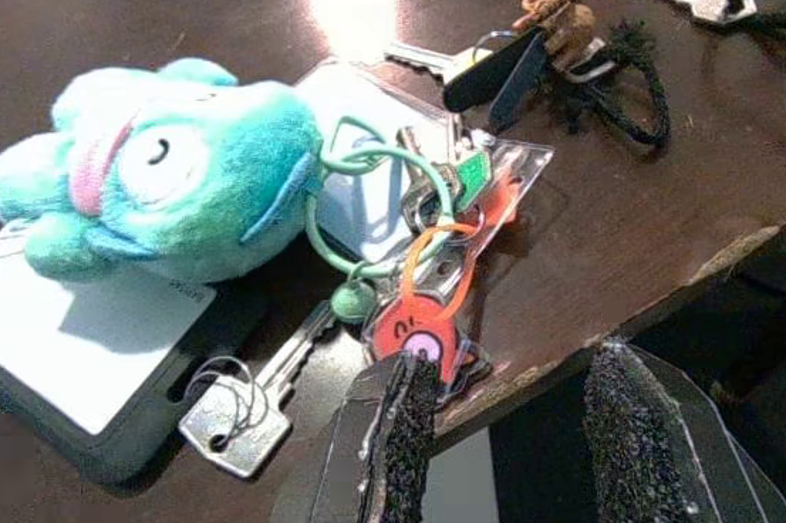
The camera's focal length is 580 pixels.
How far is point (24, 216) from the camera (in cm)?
15.9
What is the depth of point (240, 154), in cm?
14.6
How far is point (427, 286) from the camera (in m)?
0.153
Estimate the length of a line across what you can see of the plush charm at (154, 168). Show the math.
Real span ≈ 5.6 cm
Opposite edges: (153, 270), (155, 72)
Apparent span = √((155 - 153)² + (270 - 72)²) = 198 px
